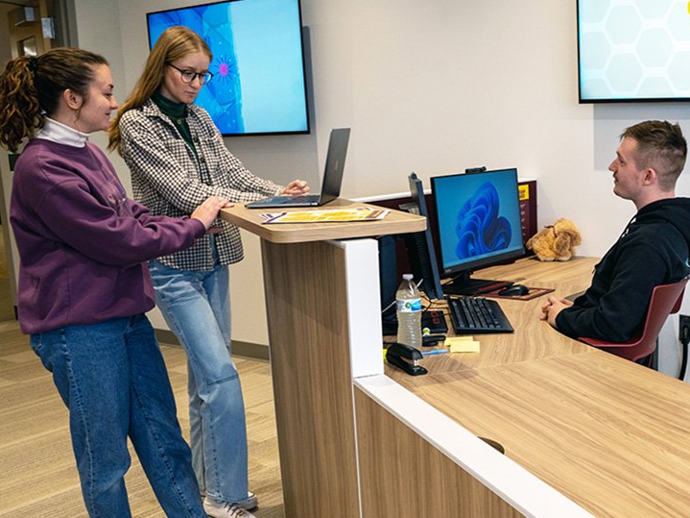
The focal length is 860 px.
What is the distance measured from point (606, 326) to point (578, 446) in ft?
2.95

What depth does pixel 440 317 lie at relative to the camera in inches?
105

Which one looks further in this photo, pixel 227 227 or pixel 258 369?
pixel 258 369

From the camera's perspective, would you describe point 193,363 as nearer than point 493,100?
Yes

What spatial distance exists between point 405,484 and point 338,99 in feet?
10.4

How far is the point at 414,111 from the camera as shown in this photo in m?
4.29

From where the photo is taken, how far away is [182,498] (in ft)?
8.15

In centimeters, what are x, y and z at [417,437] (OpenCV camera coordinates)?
(14, 34, 159)

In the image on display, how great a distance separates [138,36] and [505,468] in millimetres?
4569

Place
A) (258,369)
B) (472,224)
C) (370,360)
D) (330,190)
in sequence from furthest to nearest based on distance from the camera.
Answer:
(258,369) → (472,224) → (330,190) → (370,360)

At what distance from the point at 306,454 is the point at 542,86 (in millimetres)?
2168

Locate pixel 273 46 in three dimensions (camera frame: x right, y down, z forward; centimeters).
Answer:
(-37, -112, 460)

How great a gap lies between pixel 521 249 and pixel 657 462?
7.00ft

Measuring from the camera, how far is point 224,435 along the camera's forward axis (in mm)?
2765

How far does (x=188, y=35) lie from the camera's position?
8.83 feet

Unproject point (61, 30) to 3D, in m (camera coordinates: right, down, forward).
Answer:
(-1.67, -1.35, 5.25)

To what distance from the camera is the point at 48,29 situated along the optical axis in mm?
5299

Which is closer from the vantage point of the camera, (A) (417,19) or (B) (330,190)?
(B) (330,190)

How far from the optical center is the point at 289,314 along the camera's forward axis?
2.49 m

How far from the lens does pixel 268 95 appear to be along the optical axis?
186 inches

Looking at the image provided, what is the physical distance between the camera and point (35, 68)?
7.37 feet

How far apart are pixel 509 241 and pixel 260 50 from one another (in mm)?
1923

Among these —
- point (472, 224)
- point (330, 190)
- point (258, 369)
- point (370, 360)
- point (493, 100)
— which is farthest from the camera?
point (258, 369)
